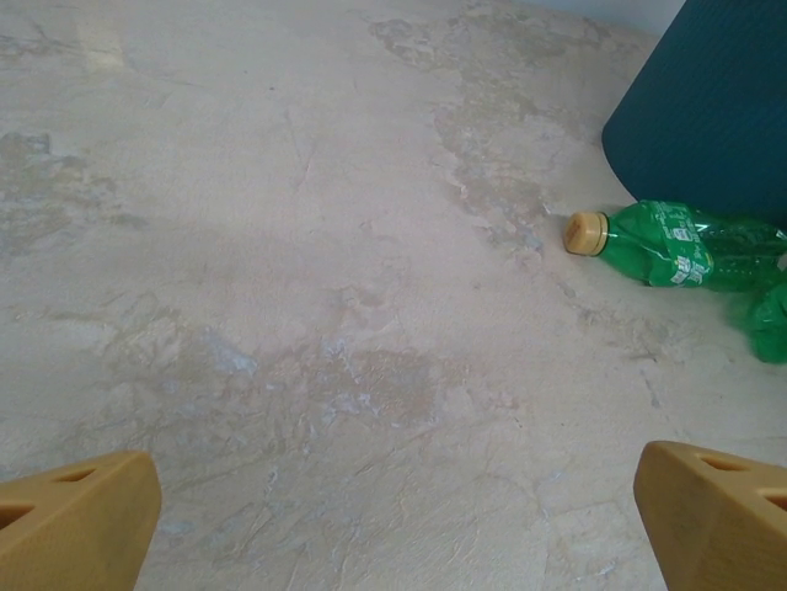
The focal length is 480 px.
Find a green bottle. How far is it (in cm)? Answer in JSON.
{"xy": [662, 245], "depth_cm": 33.3}
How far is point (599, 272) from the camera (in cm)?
34.8
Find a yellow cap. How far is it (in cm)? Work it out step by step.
Position in the image: (585, 230)
Opposite edges: (563, 233), (606, 233)
Apparent span = 606 - 563 = 43 px
True span: about 3.0 cm
Depth = focal length * true span / apparent span = 480 * 3.0 / 43 = 33.5 cm
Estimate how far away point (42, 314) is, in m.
0.222
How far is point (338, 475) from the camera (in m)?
0.219
